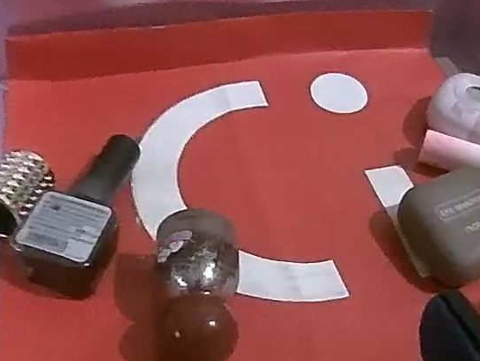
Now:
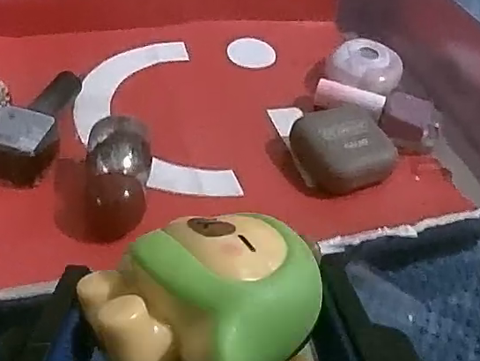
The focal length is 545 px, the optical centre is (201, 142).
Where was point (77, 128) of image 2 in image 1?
[138, 210]
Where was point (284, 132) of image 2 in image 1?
[388, 203]
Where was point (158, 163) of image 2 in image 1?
[245, 259]
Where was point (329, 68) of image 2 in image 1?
[433, 114]
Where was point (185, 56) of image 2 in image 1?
[262, 100]
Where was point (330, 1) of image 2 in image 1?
[422, 24]
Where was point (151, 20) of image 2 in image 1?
[217, 55]
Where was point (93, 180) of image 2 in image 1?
[168, 304]
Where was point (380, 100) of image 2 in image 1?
out of view
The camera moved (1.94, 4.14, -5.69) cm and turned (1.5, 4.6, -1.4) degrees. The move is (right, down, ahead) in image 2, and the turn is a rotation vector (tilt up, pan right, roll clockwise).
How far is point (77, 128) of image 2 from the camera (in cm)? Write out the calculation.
Match in image 1: (138, 210)
Lens distortion: small
With the camera's turn undone = (138, 210) rotated by (-1.5, -4.6, 1.4) degrees = (91, 223)
Shift in y = 223 - 128 = 95 px
Pixels from centre = 223 - 142 = 81 px
Depth = (focal length * move down - pixels from centre * move ahead) / shift = (545 * 4.14 - 81 * (-5.69)) / 95 = (2256.3 - (-460.89)) / 95 = 2717.19 / 95 = 28.6 cm
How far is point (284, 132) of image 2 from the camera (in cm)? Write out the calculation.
Match in image 1: (388, 203)
Lens distortion: too large to triangulate
Estimated depth: about 30.4 cm
